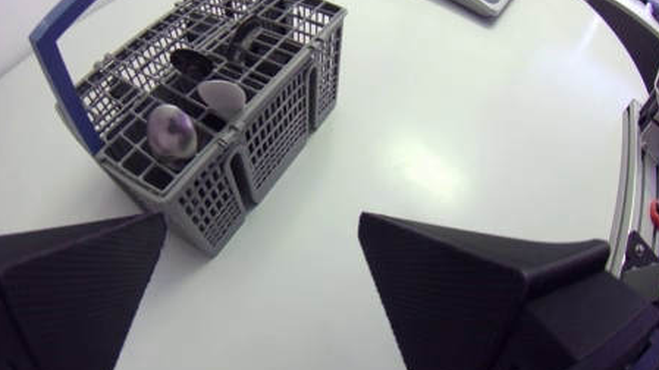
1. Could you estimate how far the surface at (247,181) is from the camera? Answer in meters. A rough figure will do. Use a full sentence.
Seen from the camera, the surface at (247,181) lies at a depth of 0.25m.
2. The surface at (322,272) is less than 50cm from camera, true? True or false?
True.
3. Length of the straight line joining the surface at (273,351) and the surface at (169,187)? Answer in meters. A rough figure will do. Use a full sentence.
The direct distance between the surface at (273,351) and the surface at (169,187) works out to 0.15m.
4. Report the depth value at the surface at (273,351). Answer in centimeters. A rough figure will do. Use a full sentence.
The distance between the lens and the surface at (273,351) is 23cm.
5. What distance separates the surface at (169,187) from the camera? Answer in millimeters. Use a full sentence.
The depth of the surface at (169,187) is 163mm.
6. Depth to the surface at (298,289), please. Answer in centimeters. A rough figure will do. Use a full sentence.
Measured from the camera, the surface at (298,289) is 26cm away.
